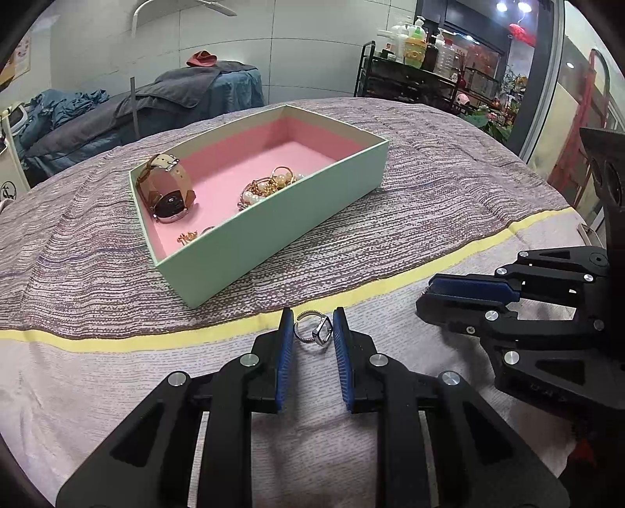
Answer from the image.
how far away is pixel (359,347) from the camera in this shot
[inches] Around 3.5 inches.
how far away is pixel (154,287) from the camera in this shot
[inches] Around 5.8 inches.
how far away is pixel (294,171) from the camera in this shot
[inches] Around 9.5 inches.
how far away is pixel (321,68) from the camera in this shot
[inches] Around 40.4 inches.
how far away is pixel (371,166) from the camera in this shot
[inches] Around 7.4 inches.
